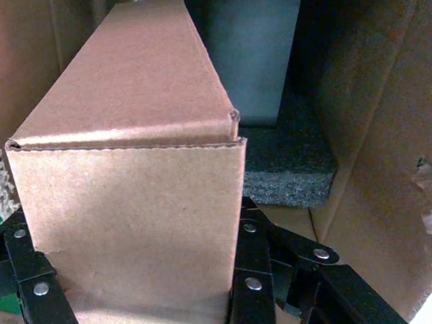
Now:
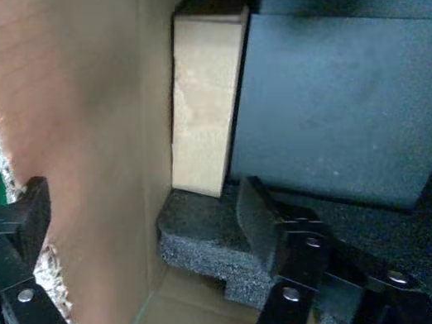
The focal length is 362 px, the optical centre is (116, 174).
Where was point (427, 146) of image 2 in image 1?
[273, 73]
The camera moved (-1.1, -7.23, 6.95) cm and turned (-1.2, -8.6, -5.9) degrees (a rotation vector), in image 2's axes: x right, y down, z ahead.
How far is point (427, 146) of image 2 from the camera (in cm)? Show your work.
Match in image 1: (273, 73)
Lens distortion: too large to triangulate
Depth ≈ 27.6 cm
